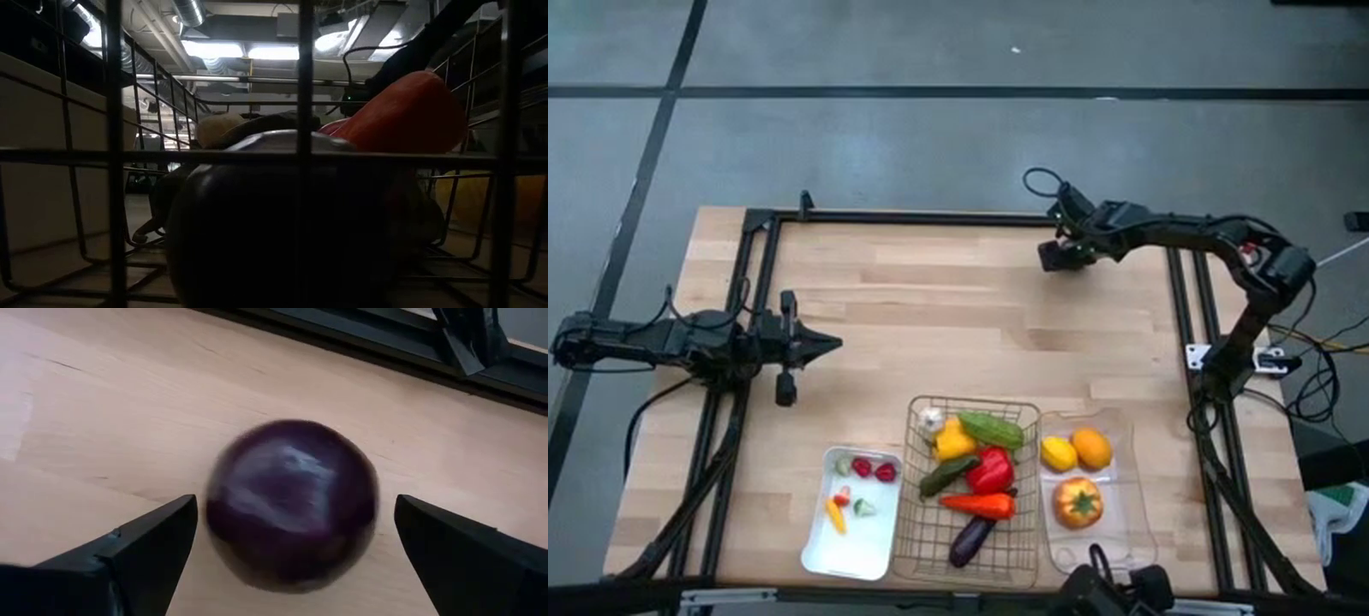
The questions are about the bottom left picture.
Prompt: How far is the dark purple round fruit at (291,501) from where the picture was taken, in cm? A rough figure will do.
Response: 9 centimetres.

